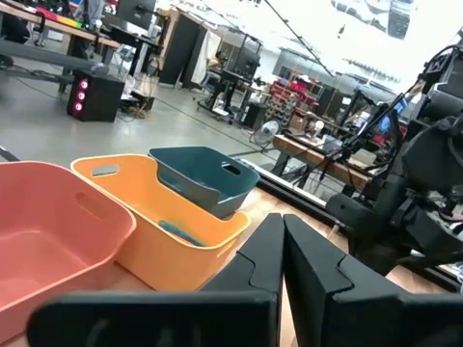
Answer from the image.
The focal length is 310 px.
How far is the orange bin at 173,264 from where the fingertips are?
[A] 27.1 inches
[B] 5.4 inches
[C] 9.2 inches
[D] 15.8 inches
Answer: [C]
